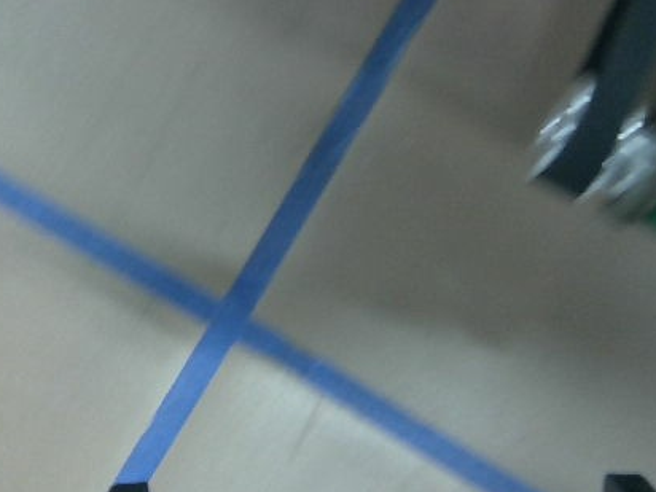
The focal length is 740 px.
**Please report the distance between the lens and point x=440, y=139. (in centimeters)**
23.7

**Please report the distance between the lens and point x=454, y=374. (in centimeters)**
24.2

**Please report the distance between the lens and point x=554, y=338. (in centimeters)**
23.9

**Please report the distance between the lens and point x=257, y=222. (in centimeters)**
24.3

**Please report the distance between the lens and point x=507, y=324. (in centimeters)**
24.0

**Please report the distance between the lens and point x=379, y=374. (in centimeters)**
24.4

